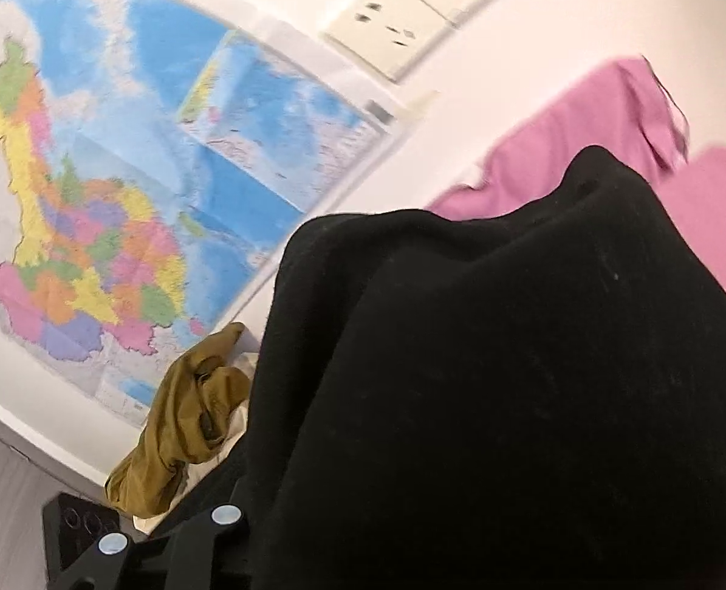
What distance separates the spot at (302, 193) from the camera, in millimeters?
Roughly 410 mm from the viewpoint.
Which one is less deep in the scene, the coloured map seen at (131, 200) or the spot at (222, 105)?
Should be the spot at (222, 105).
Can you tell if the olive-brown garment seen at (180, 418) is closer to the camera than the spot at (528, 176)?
no
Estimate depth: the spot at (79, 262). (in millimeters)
Approximately 484 mm.
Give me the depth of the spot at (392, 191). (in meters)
The spot at (392, 191) sits about 0.401 m away.
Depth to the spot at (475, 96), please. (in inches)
The depth is 12.8 in.
